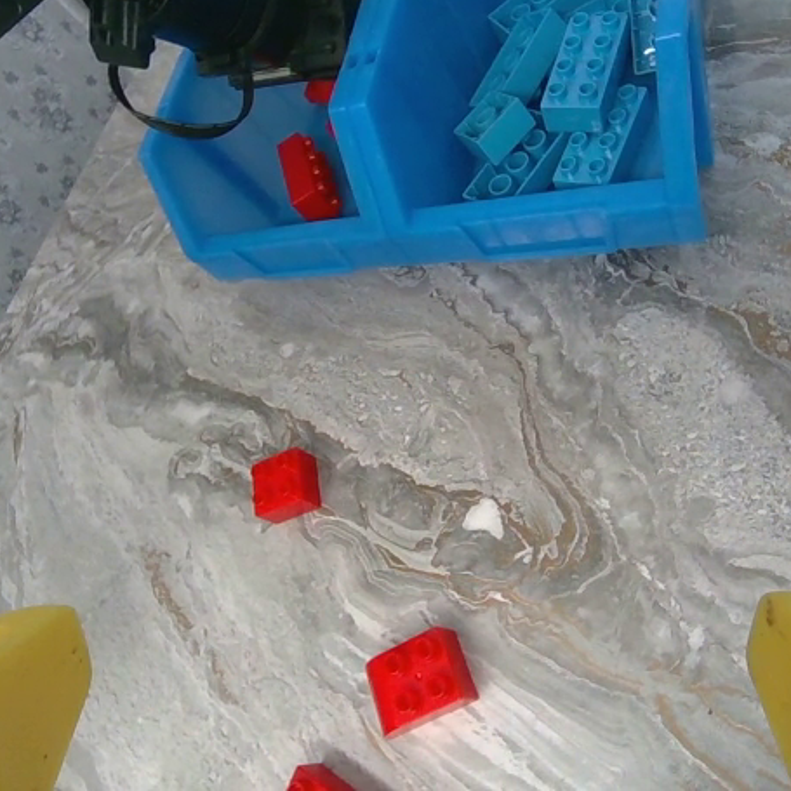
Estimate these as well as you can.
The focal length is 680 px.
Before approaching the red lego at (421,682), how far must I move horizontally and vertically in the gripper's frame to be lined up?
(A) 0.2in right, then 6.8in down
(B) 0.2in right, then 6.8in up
A
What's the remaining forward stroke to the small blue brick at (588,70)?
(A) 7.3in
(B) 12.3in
B
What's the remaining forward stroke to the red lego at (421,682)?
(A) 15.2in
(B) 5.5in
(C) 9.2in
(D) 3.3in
B
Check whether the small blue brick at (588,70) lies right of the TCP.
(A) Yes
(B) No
A
